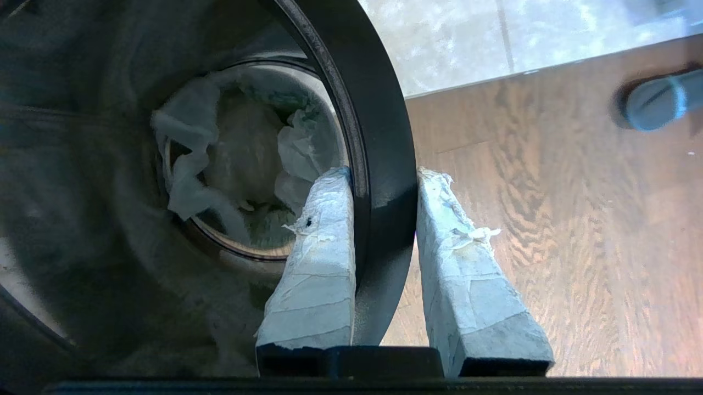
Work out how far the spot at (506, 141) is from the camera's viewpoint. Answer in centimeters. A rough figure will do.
Roughly 80 centimeters

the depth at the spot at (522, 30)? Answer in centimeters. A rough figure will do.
Roughly 83 centimeters

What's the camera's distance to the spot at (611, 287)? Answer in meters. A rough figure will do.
Roughly 0.87 meters

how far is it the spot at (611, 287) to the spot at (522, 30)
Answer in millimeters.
Roughly 665 millimeters

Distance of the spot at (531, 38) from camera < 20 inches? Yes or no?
No

